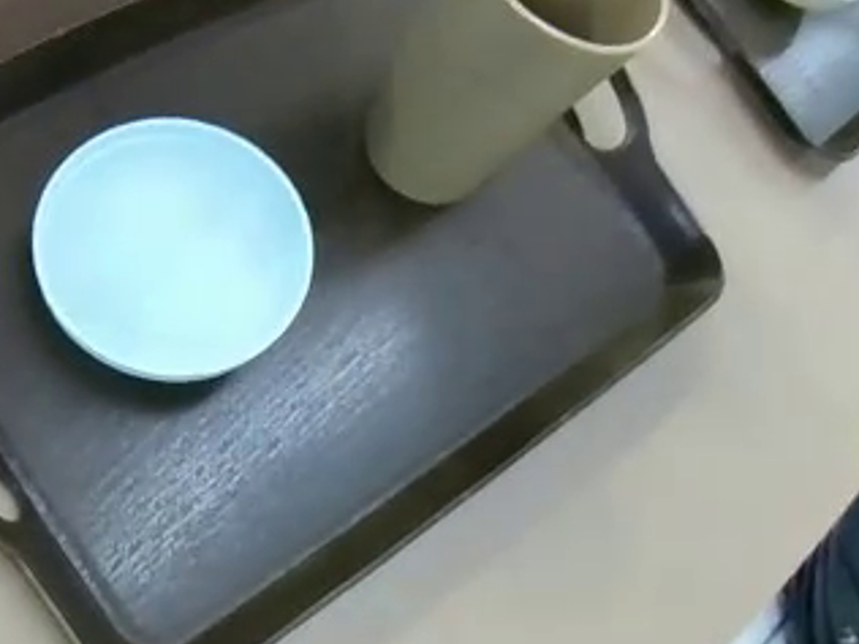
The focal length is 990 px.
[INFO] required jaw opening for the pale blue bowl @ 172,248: 11.6 cm
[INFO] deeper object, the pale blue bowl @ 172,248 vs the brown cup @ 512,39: the pale blue bowl
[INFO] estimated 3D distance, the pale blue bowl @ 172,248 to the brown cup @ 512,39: 16.7 cm
